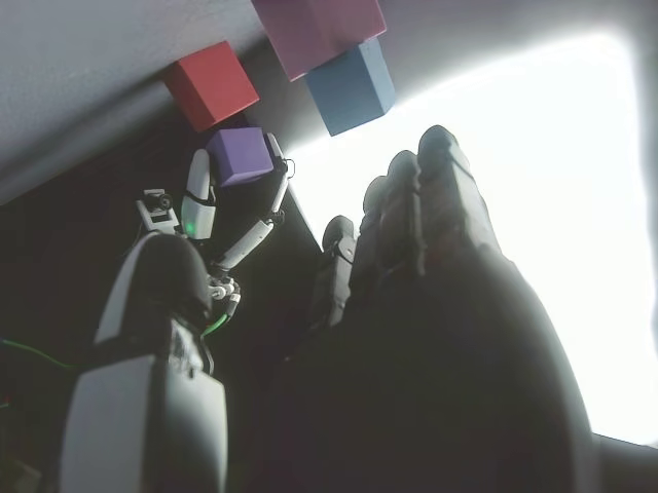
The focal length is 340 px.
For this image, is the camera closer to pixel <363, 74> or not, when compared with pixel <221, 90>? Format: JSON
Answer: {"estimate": true}
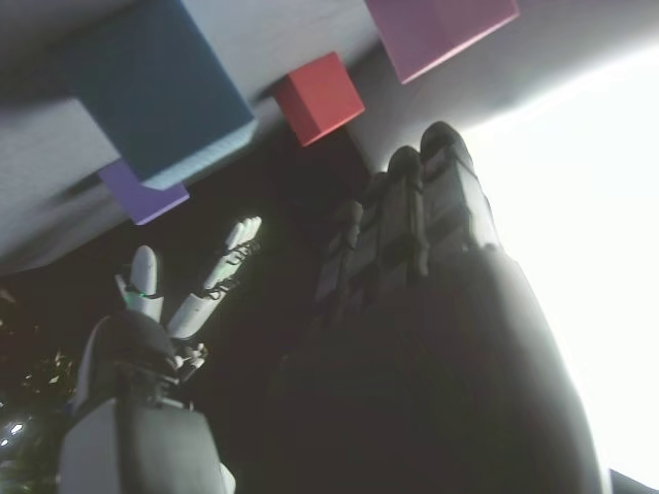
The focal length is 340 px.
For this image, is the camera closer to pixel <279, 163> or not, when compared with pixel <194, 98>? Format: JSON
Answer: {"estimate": false}
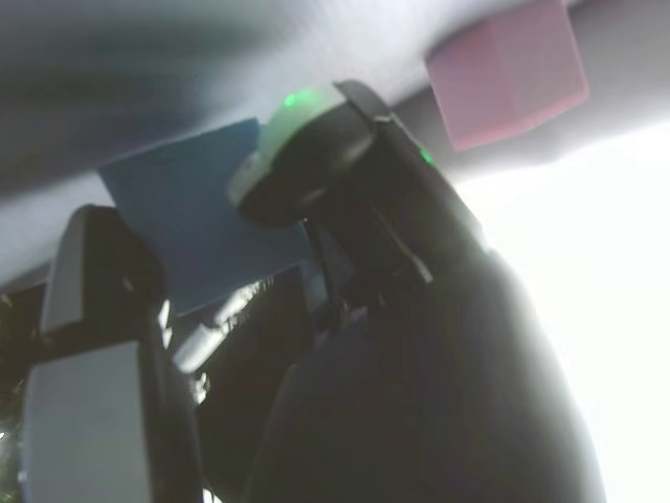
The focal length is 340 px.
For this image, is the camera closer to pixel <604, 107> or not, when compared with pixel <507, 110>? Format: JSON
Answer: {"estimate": false}
